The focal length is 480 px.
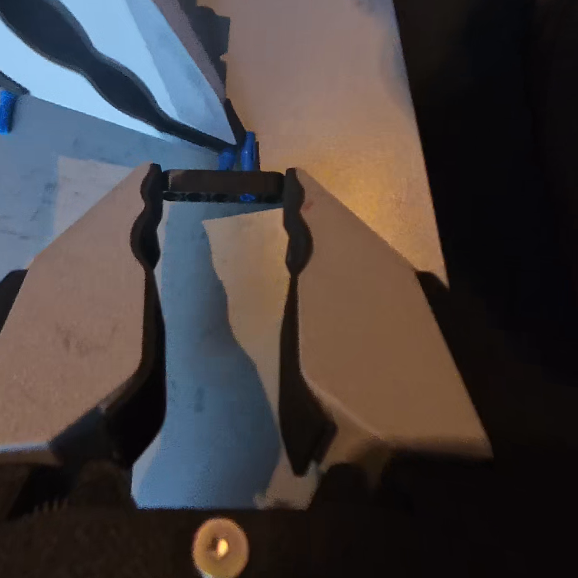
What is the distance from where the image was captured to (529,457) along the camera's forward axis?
0.071 m

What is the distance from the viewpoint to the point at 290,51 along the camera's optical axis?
0.516 feet

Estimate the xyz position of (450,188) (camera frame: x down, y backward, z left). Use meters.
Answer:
(-0.049, -0.221, -0.071)

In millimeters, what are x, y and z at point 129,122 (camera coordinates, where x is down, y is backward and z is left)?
(-53, -136, 50)

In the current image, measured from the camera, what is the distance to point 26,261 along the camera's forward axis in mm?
166

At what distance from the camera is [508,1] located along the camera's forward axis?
232mm

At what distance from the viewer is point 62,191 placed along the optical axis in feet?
0.548

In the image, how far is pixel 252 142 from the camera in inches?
5.97

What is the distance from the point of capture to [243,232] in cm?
15.4

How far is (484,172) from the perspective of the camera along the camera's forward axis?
8.71 inches
